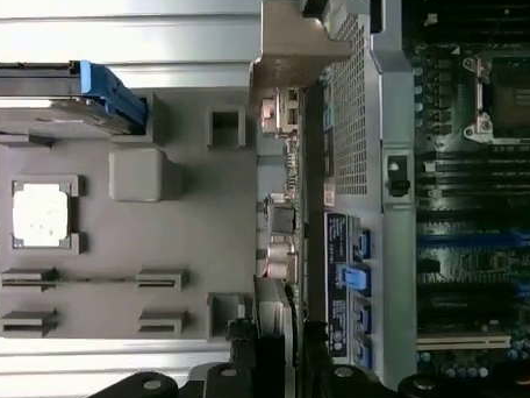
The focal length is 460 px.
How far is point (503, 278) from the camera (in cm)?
37.5
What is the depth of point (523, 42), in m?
0.368
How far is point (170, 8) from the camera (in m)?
0.384
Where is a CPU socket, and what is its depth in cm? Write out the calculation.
Position in the image: (525, 91)
Edge pixels: (521, 54), (521, 142)
Apparent size = 142 − 54 = 88 px
True size ≈ 7.2 cm
Depth = focal length × true size ÷ apparent size = 460 × 7.2 ÷ 88 = 37.6 cm
